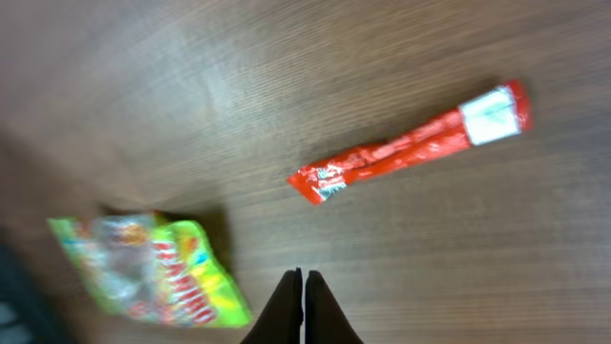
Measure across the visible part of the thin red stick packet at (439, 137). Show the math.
Actual size ≈ 16.0 cm
Edges: (301, 195), (529, 101)
Size in pixels = sqrt((529 - 301)^2 + (195 - 101)^2) = 247 px
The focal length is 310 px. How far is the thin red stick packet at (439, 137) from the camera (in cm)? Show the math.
Distance from the camera = focal length * actual size / size in pixels = 310 * 16.0 / 247 = 20.1 cm
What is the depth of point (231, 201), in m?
0.274
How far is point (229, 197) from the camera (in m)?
0.273
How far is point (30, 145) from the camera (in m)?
0.331
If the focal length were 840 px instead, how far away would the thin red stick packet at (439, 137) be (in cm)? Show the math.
Distance from the camera = focal length * actual size / size in pixels = 840 * 16.0 / 247 = 54.4 cm
